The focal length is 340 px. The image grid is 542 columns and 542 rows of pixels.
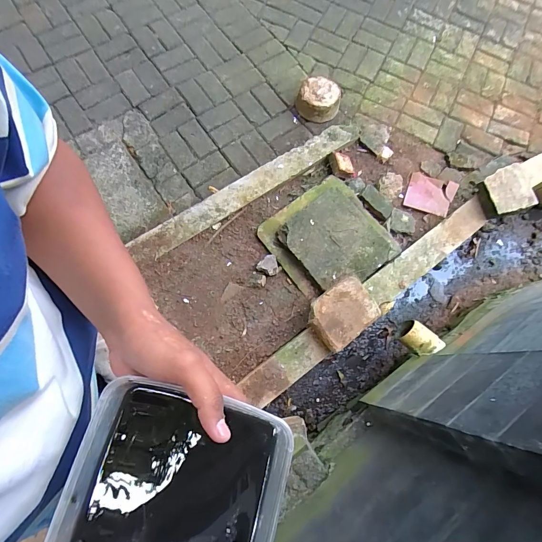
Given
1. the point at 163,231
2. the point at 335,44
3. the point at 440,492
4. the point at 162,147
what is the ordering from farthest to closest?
the point at 335,44 → the point at 162,147 → the point at 163,231 → the point at 440,492

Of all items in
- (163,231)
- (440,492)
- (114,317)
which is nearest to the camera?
(114,317)

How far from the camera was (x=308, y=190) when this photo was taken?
1.578 meters

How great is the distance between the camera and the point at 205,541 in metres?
0.278

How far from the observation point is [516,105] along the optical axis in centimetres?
188.3

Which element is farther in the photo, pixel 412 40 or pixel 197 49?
pixel 412 40

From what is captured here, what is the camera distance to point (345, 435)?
1.274m

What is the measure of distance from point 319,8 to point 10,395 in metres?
2.568

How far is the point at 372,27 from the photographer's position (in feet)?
6.961

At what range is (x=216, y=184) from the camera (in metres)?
1.582

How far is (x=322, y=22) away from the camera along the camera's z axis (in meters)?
2.034

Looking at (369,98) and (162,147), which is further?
(369,98)

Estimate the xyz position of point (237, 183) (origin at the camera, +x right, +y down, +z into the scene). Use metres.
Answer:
(-0.151, -0.395, 1.526)

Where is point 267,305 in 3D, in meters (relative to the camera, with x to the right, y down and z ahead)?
(-0.015, 0.142, 1.411)

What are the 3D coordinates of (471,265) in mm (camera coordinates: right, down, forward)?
(1109, -33, 1879)

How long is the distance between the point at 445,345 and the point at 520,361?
2.050ft

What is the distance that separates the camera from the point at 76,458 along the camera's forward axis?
25.4 centimetres

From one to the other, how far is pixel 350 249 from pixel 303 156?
521mm

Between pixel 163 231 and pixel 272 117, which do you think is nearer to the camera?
pixel 163 231

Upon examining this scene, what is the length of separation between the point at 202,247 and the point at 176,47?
3.349 ft

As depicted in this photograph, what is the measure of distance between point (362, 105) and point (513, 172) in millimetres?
820

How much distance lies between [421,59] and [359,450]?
208.9 cm

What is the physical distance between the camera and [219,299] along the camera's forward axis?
4.615ft
